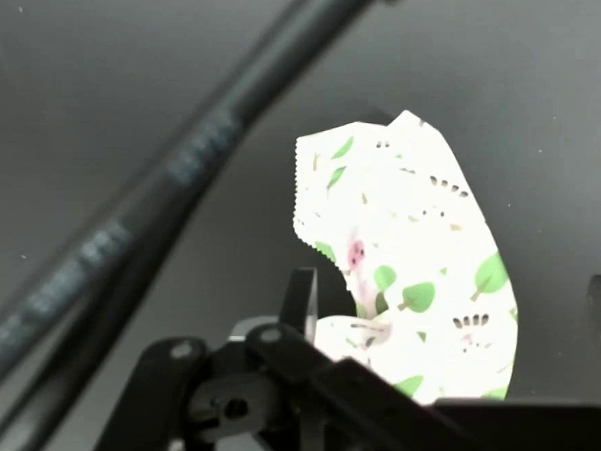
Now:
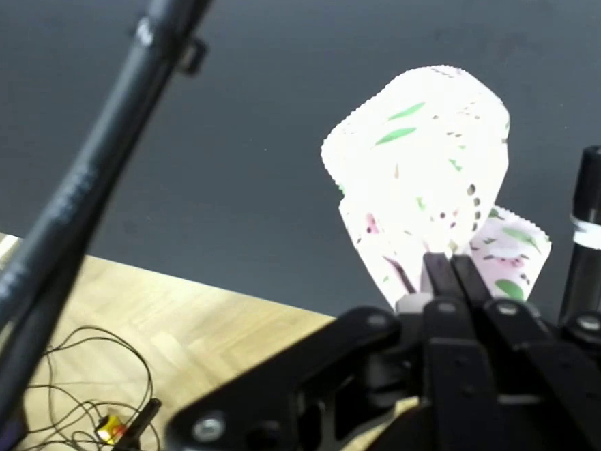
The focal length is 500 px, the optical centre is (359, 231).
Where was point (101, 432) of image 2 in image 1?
out of view
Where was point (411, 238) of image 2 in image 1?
moved
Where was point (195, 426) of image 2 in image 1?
on the gripper
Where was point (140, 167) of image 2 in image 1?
out of view
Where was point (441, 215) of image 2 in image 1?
moved
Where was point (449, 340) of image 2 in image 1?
on the gripper
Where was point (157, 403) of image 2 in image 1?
out of view
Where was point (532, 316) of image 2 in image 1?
on the gripper
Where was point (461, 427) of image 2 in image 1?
on the gripper
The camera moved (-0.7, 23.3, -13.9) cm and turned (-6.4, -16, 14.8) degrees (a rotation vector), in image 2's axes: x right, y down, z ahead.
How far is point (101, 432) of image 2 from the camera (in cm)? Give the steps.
Match in image 1: out of view, so can't triangulate
Depth by eye ≈ 193.5 cm
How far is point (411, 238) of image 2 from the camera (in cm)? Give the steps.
Match in image 1: it moved, so can't triangulate
Depth by eye ≈ 17.8 cm
